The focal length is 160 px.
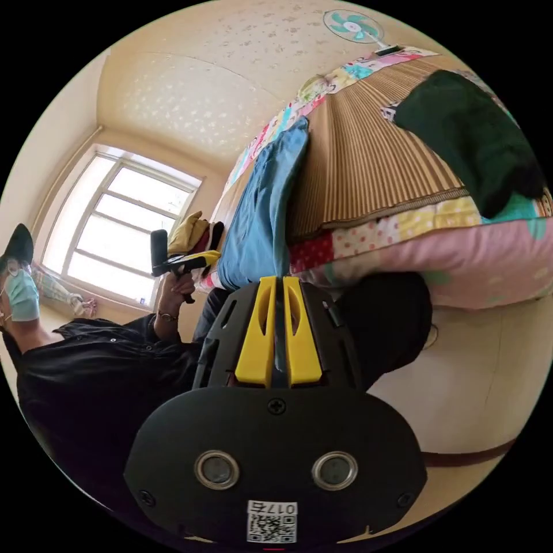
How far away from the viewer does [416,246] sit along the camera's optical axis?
0.466ft

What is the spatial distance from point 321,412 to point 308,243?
25.1 cm

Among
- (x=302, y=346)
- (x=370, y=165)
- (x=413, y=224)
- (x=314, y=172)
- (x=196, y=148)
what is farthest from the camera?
(x=196, y=148)

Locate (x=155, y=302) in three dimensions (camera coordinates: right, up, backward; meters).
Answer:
(-1.328, -0.211, -1.445)

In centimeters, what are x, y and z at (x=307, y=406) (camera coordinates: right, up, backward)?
(1.0, -4.1, -4.3)

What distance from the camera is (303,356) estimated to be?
0.066 meters

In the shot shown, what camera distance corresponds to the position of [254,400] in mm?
46

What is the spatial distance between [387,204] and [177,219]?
204.2 centimetres

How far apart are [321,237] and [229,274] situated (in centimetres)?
33.3

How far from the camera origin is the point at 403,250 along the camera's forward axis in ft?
0.513

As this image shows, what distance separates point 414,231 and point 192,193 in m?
2.199

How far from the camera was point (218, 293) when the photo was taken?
22.82 inches

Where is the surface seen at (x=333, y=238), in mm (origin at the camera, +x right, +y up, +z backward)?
(86, 67, -229)

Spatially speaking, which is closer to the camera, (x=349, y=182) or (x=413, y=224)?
(x=413, y=224)

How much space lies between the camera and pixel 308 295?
0.098 m

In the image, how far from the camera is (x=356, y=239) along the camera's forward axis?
0.203 meters

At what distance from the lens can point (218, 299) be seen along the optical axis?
55.3 cm

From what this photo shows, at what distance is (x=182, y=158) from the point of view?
139.9cm

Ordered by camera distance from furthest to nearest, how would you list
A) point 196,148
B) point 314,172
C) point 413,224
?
point 196,148 > point 314,172 > point 413,224

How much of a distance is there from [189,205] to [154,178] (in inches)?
26.92

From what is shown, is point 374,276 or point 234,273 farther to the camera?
point 234,273

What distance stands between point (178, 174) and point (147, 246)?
3.075 feet
